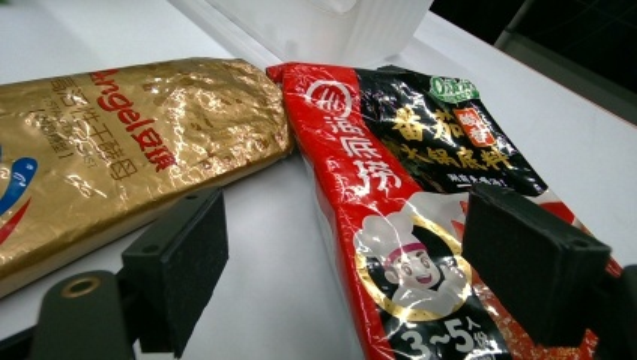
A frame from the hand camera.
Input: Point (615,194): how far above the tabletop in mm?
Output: 0
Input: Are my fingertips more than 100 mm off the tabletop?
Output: no
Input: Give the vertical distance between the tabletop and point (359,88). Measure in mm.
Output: 32
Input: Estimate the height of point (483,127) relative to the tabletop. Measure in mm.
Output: 26
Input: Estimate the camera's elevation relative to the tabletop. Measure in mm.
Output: 129
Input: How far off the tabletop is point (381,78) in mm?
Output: 34
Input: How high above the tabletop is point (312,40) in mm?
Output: 30
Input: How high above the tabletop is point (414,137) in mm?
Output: 22
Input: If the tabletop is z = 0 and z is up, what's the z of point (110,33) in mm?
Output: 0
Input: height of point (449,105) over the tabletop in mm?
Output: 27
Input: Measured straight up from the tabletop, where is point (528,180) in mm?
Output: 25
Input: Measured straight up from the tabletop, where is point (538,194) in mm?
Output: 25
